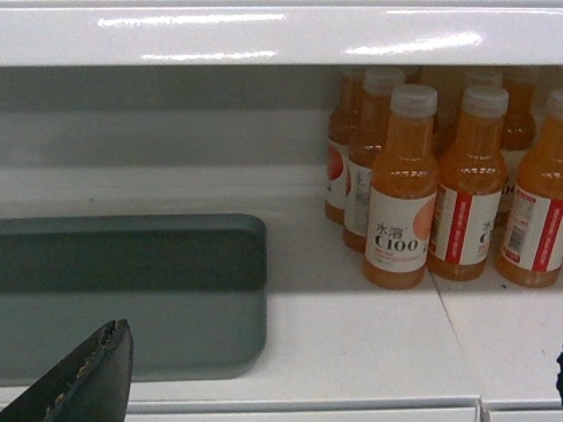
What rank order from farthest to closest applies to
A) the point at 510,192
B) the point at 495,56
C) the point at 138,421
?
1. the point at 510,192
2. the point at 138,421
3. the point at 495,56

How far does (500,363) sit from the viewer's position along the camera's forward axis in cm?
46.2

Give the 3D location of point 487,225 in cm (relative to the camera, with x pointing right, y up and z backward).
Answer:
(20.1, -1.4, -51.7)

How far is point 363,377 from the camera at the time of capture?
44.5cm

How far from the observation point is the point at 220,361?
447 mm

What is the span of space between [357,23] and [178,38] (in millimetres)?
99

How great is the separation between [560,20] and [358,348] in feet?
1.003

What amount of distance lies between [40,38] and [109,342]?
266 millimetres

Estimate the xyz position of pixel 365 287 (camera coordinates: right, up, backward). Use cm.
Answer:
(8.7, -7.9, -54.9)

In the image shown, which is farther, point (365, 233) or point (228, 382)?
point (365, 233)

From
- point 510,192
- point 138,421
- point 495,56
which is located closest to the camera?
point 495,56

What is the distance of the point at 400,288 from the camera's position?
21.32 inches

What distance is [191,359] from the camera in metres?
0.450

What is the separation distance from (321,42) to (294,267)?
1.073 ft

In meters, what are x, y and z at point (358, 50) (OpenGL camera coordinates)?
(0.043, 0.090, -0.298)

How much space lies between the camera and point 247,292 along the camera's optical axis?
1.743 feet

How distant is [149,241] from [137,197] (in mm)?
121

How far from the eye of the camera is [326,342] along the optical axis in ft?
1.579

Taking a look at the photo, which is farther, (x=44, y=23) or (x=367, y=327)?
(x=367, y=327)

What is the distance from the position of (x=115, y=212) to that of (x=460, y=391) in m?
0.465

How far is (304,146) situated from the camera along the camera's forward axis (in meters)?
0.691

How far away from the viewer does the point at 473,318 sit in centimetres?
51.3
